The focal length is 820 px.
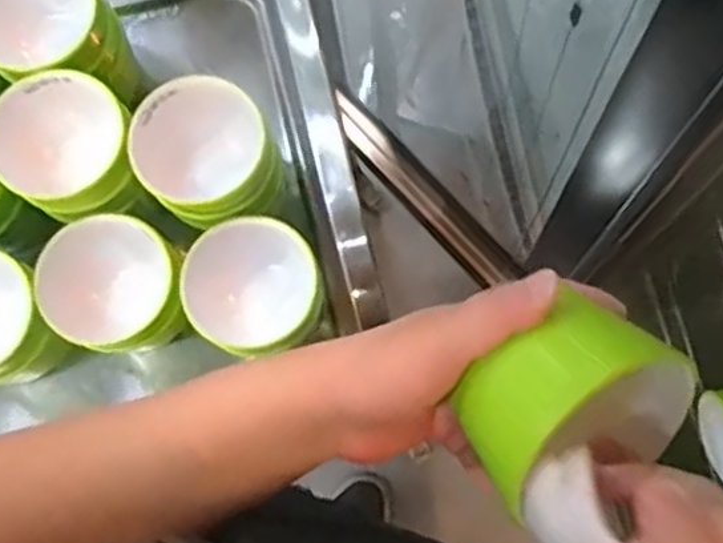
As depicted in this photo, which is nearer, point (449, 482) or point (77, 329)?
point (77, 329)

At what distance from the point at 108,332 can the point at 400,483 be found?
2.738 ft

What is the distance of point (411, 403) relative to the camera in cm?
39.4

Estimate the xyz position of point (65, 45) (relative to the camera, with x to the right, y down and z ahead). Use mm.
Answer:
(-263, -201, 767)

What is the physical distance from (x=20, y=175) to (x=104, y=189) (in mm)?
96

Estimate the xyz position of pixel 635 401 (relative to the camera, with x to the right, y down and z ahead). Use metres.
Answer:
(0.142, 0.067, 0.413)

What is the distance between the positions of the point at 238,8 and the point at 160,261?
0.940ft

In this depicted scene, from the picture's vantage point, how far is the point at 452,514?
1.443 meters

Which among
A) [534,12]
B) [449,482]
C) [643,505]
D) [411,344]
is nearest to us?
[643,505]

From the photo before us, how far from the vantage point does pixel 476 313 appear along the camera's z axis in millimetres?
379

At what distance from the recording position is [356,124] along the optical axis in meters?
1.420

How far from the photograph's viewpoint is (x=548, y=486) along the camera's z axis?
349 mm

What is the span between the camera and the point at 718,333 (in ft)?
3.449

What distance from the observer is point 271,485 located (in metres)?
0.423

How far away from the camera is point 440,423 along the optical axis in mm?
448

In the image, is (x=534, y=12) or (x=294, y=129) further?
(x=534, y=12)

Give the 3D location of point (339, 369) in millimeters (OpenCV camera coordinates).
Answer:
(-10, 47, 400)

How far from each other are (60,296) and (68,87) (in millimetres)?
176

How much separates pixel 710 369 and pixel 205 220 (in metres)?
0.722

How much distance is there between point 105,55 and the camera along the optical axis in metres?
0.763

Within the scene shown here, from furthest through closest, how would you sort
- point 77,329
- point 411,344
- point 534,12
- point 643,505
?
1. point 534,12
2. point 77,329
3. point 411,344
4. point 643,505

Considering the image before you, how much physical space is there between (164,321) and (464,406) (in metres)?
0.375

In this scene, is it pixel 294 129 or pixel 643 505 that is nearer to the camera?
pixel 643 505
